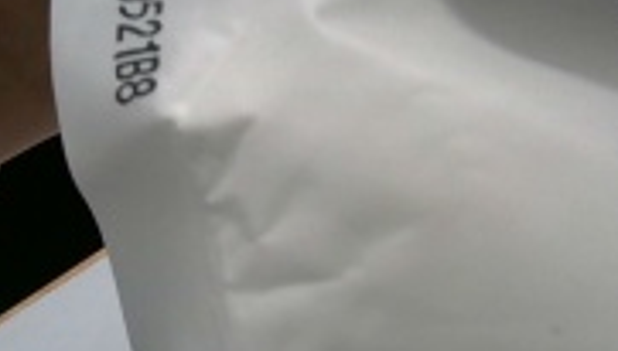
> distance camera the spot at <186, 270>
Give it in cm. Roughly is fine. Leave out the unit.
8
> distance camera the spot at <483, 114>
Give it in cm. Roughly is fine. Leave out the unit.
7
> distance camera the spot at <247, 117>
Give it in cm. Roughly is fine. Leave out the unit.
8
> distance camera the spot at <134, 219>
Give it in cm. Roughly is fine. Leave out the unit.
8
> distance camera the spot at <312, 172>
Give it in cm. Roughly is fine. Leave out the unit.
7
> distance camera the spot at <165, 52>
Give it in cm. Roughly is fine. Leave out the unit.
8
